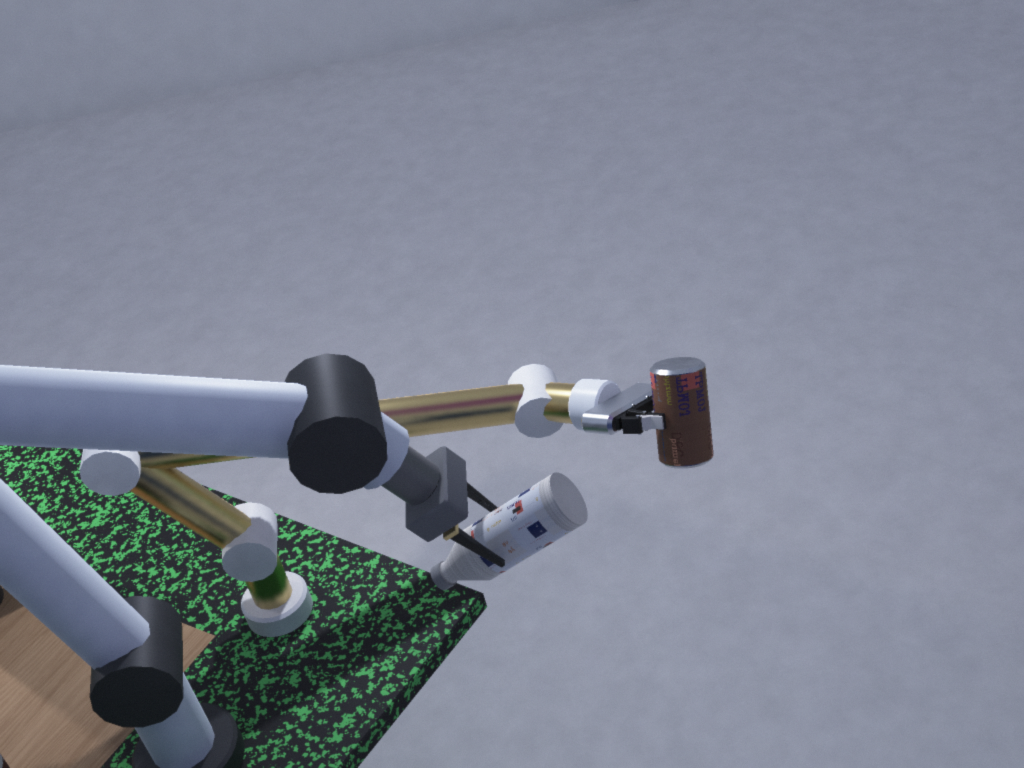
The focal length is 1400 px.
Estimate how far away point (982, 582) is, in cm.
251.8
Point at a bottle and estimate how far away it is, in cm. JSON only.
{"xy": [516, 531], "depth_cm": 147.4}
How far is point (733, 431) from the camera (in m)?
2.953
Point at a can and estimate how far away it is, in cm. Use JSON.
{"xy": [682, 412], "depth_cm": 163.9}
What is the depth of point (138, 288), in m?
3.861
